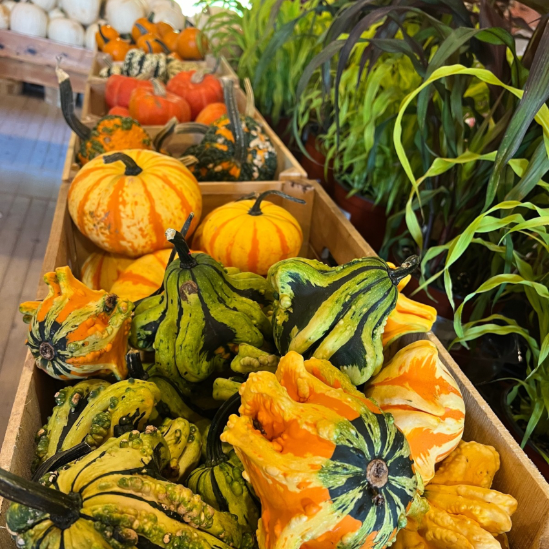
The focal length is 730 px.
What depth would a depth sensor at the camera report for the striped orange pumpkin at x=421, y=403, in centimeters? 54.8
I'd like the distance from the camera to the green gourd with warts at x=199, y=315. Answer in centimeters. 59.8
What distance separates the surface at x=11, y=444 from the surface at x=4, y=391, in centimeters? 49.6
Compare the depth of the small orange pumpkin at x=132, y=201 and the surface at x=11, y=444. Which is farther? small orange pumpkin at x=132, y=201
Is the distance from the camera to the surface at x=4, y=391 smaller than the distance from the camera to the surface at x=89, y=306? no
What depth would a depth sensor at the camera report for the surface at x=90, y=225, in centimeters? 76.4
